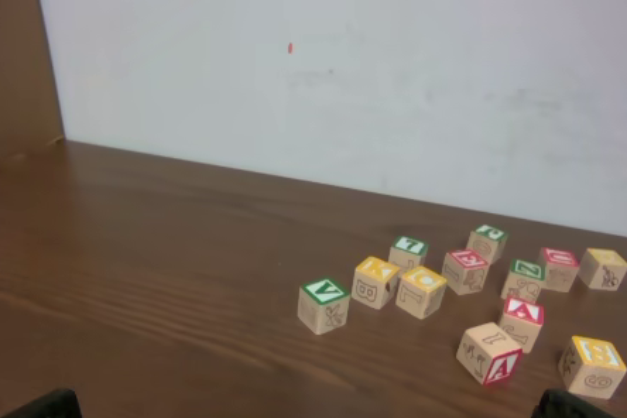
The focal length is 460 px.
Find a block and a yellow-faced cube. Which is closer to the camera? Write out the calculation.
Block: pixel (590, 365), depth ≈ 31.6 cm
Yellow-faced cube: pixel (421, 290), depth ≈ 38.0 cm
Compare the depths: 31.6 < 38.0
Answer: block
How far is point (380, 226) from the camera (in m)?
0.535
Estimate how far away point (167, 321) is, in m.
0.365
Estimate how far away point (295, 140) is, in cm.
61.6
